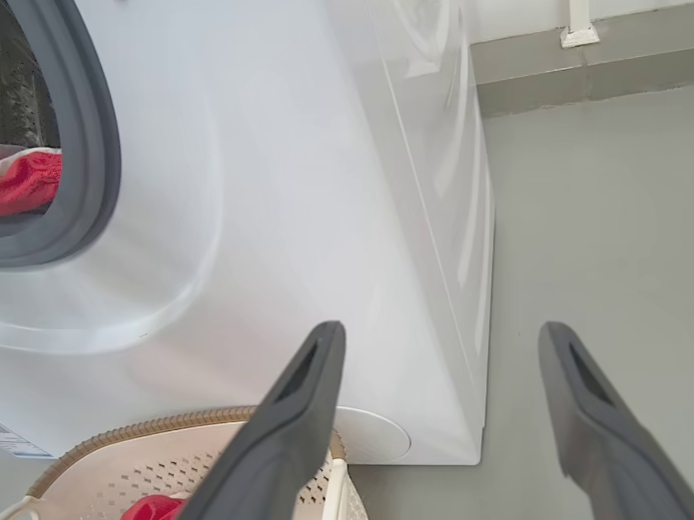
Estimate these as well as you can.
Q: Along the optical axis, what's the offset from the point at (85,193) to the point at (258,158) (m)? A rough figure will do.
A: -0.07
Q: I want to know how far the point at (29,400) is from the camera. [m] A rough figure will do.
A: 0.53
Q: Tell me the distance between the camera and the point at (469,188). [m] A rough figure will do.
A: 0.52
